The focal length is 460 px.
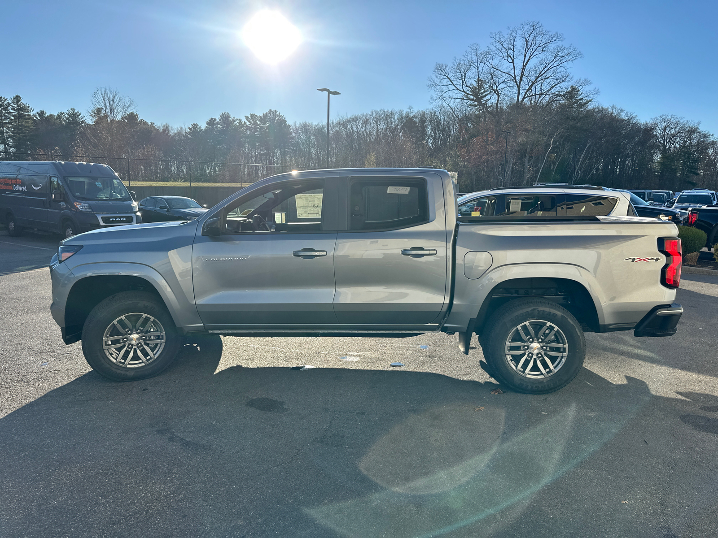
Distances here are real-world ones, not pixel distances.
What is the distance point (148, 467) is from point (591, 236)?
386cm

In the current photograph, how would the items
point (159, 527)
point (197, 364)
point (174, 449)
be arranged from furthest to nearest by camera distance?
point (197, 364)
point (174, 449)
point (159, 527)

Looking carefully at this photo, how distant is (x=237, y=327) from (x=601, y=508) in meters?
3.18

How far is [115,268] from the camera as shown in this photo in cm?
423

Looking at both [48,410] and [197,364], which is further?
[197,364]

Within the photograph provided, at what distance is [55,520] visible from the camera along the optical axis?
252 centimetres

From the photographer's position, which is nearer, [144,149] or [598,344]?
[598,344]

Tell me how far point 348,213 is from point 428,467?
225 cm

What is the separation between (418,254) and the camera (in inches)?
159

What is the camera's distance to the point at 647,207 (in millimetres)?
14008

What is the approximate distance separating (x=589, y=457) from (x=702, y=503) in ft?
2.10

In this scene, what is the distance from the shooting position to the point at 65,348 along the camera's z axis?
532cm

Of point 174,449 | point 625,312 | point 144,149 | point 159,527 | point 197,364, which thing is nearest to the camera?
point 159,527

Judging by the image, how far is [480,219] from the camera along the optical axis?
4.43 m

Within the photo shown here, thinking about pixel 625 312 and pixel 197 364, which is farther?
pixel 197 364

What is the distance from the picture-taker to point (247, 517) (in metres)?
2.56

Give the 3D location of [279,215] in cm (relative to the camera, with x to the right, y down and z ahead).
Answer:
(-79, -54, 462)

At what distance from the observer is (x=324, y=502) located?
2.68 metres

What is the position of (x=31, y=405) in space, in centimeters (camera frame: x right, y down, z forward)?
(-276, 116, 388)

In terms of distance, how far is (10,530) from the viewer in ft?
7.99

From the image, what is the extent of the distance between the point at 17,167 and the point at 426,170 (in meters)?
15.9

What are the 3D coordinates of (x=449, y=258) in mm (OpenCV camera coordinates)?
(795, -97, 4047)

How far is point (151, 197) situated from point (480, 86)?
143 feet
